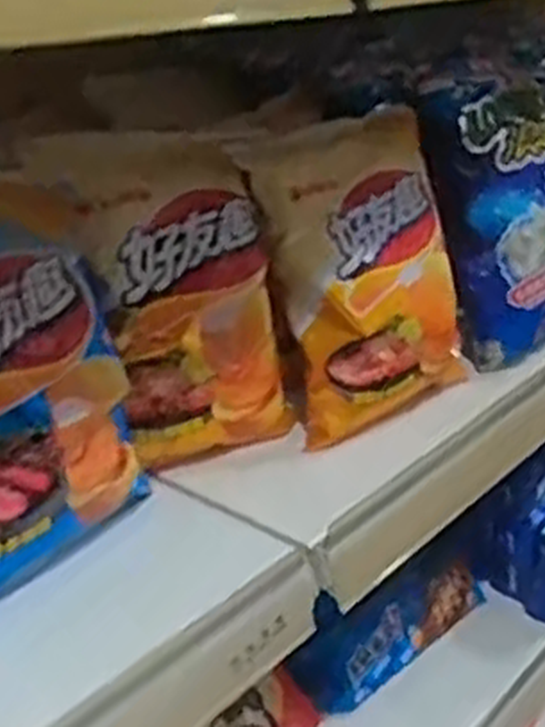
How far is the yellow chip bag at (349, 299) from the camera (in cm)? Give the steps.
Endpoints: (316, 123), (390, 415)
Physical size ≈ 20.9 cm
Apparent size = √((390 - 316)² + (415 - 123)²) = 301 px
Focal length ≈ 1030 px
Distance = focal length · physical size / apparent size = 1030 · 20.9 / 301 = 71.5 cm
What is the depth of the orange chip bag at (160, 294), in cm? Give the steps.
Endpoints: (114, 131), (243, 445)
Physical size ≈ 21.6 cm
Apparent size = √((243 - 114)² + (445 - 131)²) = 339 px
Distance = focal length · physical size / apparent size = 1030 · 21.6 / 339 = 65.6 cm
